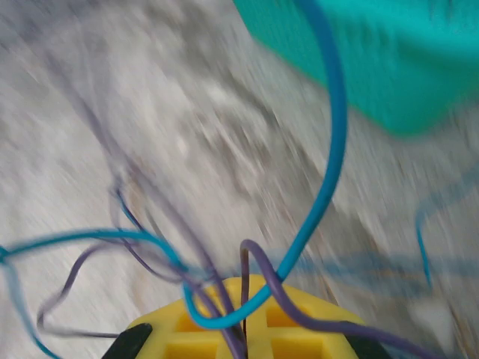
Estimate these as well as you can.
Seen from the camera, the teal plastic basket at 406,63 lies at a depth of 0.14 m.
